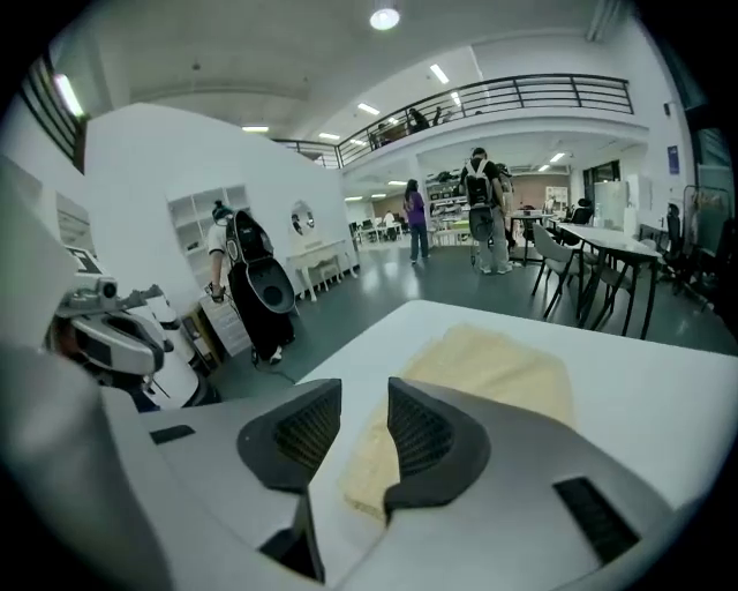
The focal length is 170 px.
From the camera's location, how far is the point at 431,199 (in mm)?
4070

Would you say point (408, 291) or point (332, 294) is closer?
point (408, 291)

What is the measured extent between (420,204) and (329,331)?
2.867 m

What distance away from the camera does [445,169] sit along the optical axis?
4.351m

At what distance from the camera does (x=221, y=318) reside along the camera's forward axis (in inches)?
61.95

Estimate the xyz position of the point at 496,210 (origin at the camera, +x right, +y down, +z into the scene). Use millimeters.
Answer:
(1760, -1106, 1907)

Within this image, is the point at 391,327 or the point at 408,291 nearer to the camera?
the point at 391,327

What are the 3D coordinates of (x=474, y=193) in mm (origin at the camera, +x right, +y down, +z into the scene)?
(1404, -1285, 1869)

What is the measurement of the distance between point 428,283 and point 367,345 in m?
2.271

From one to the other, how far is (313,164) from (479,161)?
2.809m

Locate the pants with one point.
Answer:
(497, 364)

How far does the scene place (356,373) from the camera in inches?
11.68

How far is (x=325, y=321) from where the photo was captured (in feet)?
6.756

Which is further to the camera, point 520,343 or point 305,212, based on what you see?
point 305,212

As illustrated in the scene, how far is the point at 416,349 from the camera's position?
319 millimetres

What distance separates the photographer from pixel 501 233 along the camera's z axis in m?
1.989

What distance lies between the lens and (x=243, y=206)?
1924mm

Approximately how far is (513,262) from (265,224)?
12.640 ft
